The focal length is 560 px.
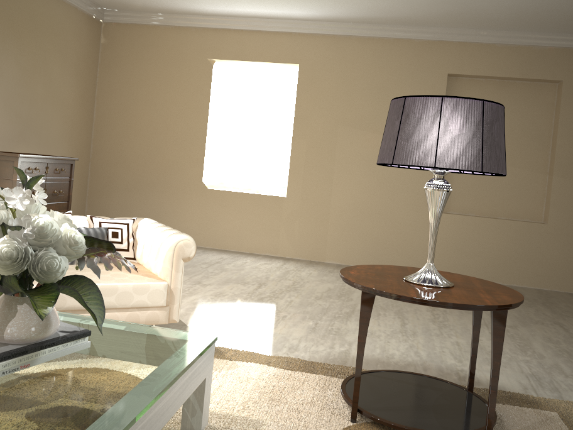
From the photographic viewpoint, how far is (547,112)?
530cm

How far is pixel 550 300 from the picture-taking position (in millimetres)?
4780

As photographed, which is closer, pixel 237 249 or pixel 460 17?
pixel 460 17

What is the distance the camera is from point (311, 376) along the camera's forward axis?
7.98 feet

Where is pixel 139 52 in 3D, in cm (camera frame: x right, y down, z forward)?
(-155, -171, 575)

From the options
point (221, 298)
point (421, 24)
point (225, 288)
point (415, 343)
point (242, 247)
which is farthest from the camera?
point (242, 247)

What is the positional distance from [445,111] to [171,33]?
444 cm

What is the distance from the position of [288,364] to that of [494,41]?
3.98 metres

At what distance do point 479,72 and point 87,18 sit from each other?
12.8 feet

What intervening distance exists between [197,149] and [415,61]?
235cm

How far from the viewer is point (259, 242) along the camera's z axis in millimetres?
5681

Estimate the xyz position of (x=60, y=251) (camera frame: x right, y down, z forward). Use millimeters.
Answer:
(-600, 97, 1472)

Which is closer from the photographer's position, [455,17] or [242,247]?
[455,17]

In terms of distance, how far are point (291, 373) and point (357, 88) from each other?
3606mm

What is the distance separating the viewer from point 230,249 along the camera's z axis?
226 inches

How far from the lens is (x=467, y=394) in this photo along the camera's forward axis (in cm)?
229

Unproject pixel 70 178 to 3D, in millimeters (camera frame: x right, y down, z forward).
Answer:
(-1867, -312, 4771)

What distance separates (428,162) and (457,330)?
74.1 inches

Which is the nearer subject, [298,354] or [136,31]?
[298,354]

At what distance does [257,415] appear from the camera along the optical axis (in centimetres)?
200

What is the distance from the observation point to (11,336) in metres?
1.44

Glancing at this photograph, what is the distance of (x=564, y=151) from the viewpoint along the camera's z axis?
5.16 meters

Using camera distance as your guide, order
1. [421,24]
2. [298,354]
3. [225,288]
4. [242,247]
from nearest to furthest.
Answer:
[298,354]
[225,288]
[421,24]
[242,247]
